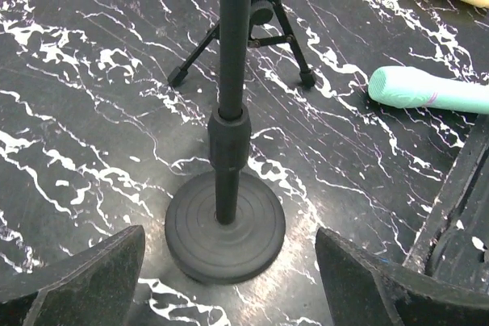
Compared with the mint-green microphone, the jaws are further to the left in the image.
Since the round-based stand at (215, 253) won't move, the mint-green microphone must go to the left in the image to meet it.
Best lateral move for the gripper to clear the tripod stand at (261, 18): left.
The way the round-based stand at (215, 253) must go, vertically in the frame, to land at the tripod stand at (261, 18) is up.
